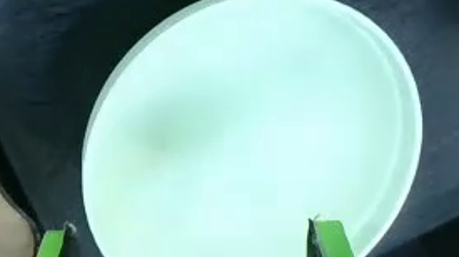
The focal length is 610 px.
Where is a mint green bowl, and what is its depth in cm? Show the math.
Pixel: (262, 114)
Edges: (100, 249), (397, 48)
Size in the image = √((397 − 100)² + (249 − 48)²) = 359 px
Physical size ≈ 11.1 cm
Depth = focal length × physical size / size in the image = 610 × 11.1 / 359 = 18.9 cm
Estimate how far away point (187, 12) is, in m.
0.168
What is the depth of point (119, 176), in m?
0.181
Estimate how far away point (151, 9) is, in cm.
21.6
